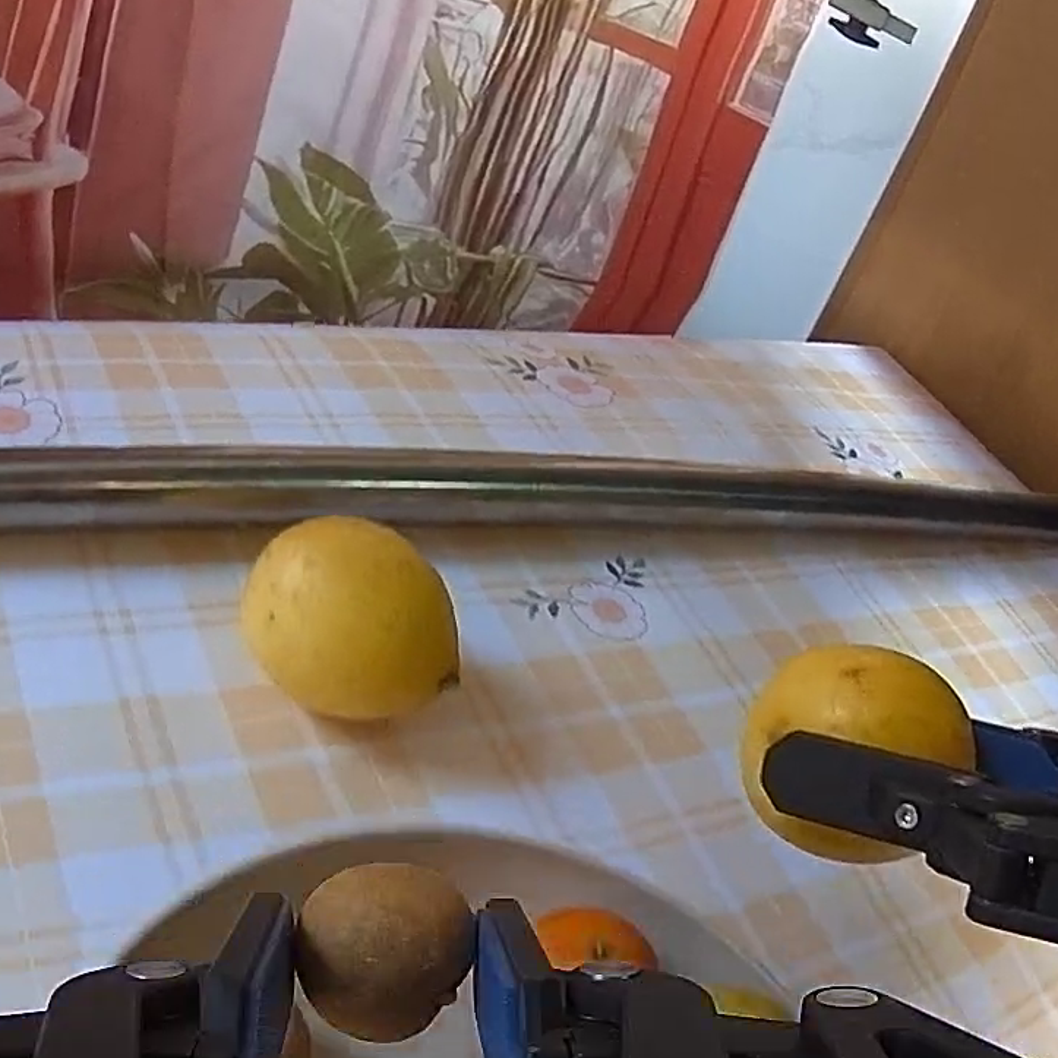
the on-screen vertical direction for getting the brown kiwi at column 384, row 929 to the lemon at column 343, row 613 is up
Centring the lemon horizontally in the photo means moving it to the right.
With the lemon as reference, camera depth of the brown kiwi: closer.
